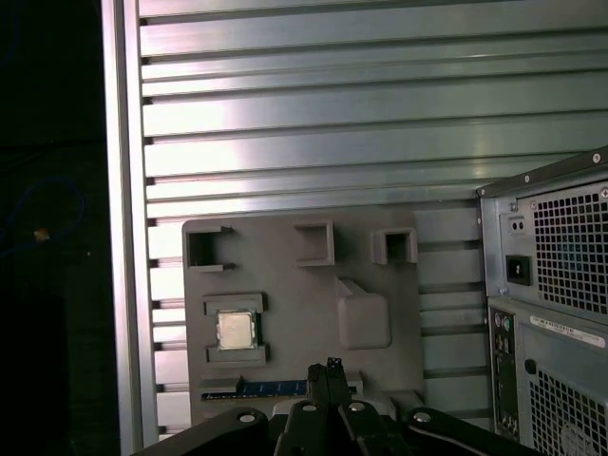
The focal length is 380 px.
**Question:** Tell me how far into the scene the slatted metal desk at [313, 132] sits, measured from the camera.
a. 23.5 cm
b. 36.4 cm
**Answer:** b

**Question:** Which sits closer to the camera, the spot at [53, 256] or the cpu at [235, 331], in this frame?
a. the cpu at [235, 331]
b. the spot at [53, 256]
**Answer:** a

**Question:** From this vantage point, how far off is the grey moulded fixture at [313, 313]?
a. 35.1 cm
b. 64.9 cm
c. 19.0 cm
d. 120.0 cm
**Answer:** a

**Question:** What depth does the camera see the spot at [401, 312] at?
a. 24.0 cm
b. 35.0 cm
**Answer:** b

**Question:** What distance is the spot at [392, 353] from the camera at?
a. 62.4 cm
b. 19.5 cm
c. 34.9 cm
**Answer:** c

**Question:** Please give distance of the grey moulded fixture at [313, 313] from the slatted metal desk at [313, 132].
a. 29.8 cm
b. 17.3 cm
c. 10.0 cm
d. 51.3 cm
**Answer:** b

